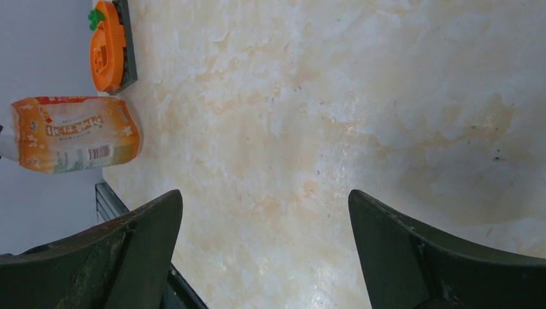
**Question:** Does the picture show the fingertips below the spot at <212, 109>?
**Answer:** Yes

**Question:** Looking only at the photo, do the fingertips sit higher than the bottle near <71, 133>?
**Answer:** No

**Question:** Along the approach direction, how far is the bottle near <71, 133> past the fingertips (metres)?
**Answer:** 0.182 m

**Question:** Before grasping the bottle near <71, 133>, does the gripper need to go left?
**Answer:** Yes

